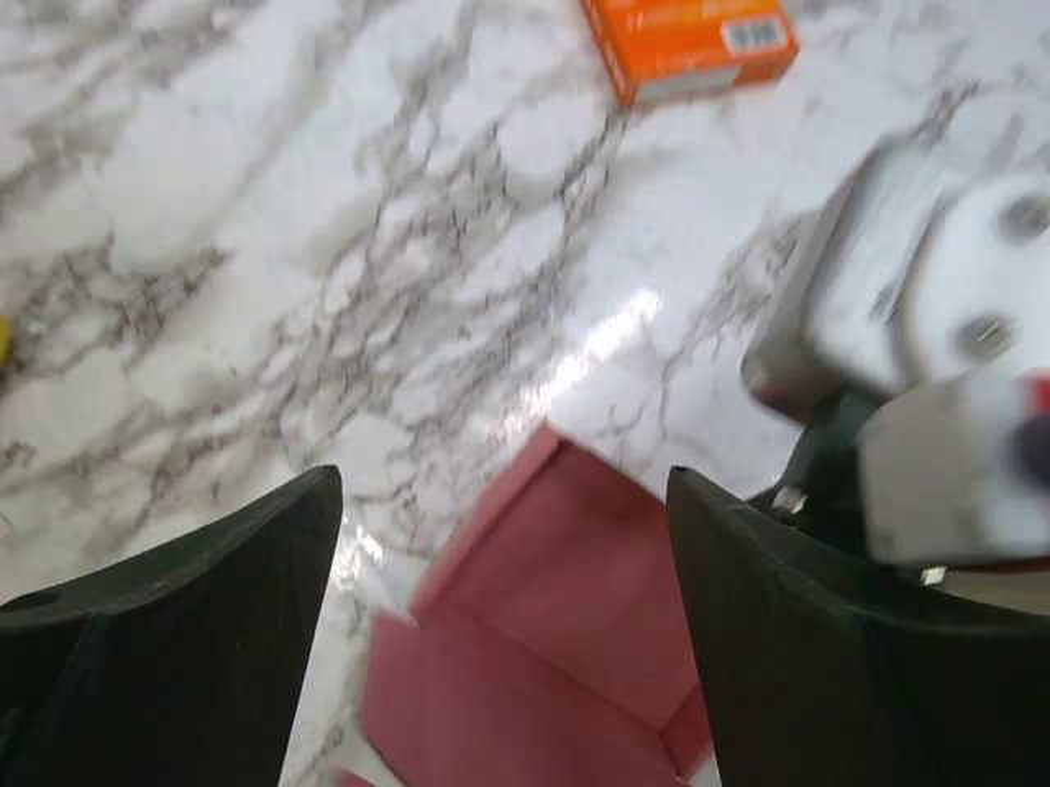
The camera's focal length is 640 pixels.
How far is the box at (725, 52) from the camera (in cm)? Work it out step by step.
True span ~ 10.5 cm
Edges: (601, 52), (796, 52)
Span in pixels = 796 - 601 = 195 px
Distance from the camera = focal length * true span / span in pixels = 640 * 10.5 / 195 = 34.5 cm
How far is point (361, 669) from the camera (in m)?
0.272
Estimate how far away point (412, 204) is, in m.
0.323
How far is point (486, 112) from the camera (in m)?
0.340
